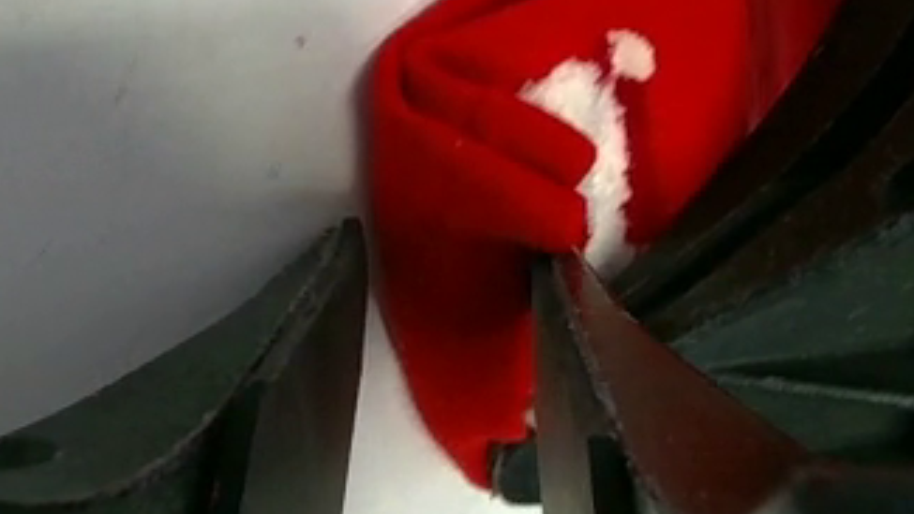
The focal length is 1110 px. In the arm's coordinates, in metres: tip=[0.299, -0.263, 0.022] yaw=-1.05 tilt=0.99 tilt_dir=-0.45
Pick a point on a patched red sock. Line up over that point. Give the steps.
Patched red sock: at (558, 105)
Spot straight below the gripper: (443, 255)
Error right in the picture ≈ 0.024 m
Error up in the picture ≈ 0.015 m
Picture right, in the arm's axes = (cos(yaw), sin(yaw)) = (cos(-1.05), sin(-1.05)) = (0.498, -0.867)
Picture up, in the arm's axes = (-sin(yaw), cos(yaw)) = (0.867, 0.498)
Move = error right · picture right + error up · picture up = 0.024 · (0.498, -0.867) + 0.015 · (0.867, 0.498) = (0.025, -0.013) m
New position = tip + move = (0.299, -0.263) + (0.025, -0.013) = (0.324, -0.276) m
Distance to move = √(0.025² + (-0.013)²) = 0.028 m
Lined up already (within 0.02 m)? 0.028 ≥ 0.02, so no
